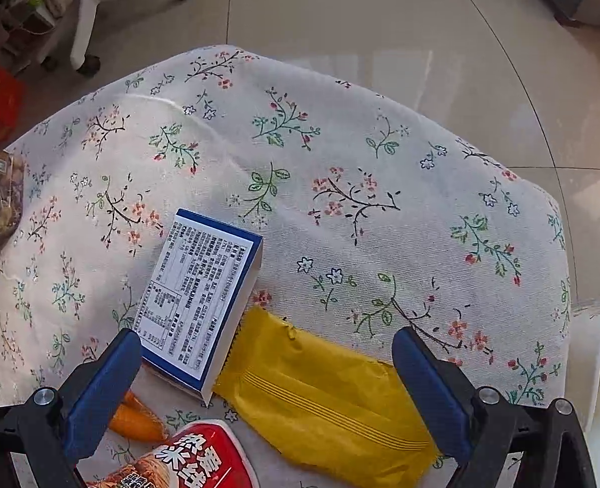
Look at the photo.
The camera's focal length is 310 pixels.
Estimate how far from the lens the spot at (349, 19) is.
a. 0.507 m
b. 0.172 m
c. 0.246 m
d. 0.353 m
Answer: a. 0.507 m
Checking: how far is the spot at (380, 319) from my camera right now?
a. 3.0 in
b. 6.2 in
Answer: b. 6.2 in
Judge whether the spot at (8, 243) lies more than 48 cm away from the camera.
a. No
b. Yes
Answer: a. No
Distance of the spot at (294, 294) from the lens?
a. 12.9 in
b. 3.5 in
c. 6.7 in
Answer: c. 6.7 in
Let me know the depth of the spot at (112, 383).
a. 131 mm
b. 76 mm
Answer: b. 76 mm
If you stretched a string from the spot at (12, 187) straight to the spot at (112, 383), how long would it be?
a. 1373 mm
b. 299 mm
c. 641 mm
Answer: b. 299 mm
